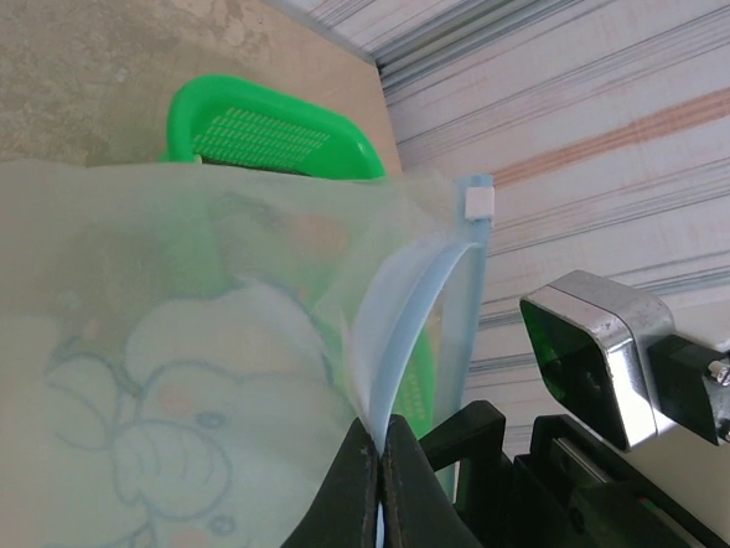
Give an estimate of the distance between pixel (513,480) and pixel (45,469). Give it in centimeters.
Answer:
24.0cm
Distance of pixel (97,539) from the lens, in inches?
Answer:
10.4in
